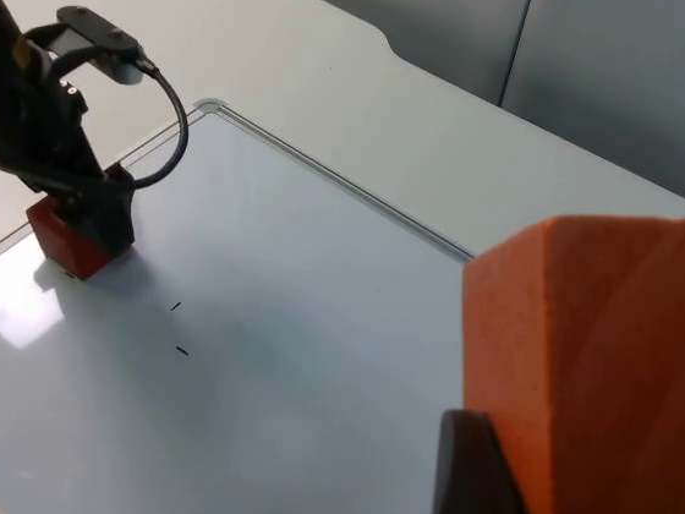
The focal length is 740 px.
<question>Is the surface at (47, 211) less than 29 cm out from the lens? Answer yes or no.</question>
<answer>no</answer>
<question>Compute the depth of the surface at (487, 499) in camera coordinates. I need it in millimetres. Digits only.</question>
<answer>86</answer>
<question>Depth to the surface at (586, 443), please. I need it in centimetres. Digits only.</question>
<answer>8.3</answer>
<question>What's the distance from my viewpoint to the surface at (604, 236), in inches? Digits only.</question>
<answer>3.4</answer>
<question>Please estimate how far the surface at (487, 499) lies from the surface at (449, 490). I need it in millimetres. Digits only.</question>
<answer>5</answer>
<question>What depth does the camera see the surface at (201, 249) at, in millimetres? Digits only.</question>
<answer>625</answer>
